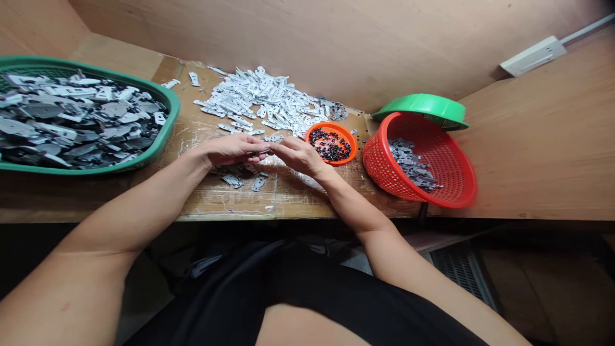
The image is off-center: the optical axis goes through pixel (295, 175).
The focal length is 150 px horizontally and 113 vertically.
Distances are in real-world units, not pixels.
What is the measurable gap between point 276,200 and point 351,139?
0.378 metres

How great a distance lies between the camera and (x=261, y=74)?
0.454 m

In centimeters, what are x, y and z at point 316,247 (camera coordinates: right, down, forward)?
(7.4, 33.2, 53.2)

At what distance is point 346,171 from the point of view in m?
0.506

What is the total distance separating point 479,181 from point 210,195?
2.712 feet

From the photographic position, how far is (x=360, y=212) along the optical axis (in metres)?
0.354

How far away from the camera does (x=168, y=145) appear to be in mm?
345

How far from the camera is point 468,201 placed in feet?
1.452

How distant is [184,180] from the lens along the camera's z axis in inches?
10.91

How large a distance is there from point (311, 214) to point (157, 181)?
33.6 cm

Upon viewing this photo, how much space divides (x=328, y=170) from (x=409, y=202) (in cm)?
42.7

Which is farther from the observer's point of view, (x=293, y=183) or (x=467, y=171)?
(x=467, y=171)

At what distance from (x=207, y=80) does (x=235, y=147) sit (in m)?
0.352

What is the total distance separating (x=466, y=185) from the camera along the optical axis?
20.43 inches

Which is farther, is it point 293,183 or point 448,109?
point 448,109

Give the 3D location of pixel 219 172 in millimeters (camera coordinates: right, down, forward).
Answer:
(-179, -9, 363)

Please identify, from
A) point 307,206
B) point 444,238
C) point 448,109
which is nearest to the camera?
point 307,206

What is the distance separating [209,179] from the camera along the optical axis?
35.2cm

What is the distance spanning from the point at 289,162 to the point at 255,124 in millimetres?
222

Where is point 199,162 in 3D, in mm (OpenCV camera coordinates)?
(-175, -32, 280)

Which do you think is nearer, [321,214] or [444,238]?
[321,214]

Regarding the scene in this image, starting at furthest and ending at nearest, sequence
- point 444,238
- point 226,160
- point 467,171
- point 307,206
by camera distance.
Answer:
point 444,238 > point 467,171 > point 307,206 > point 226,160

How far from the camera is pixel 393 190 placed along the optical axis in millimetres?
463
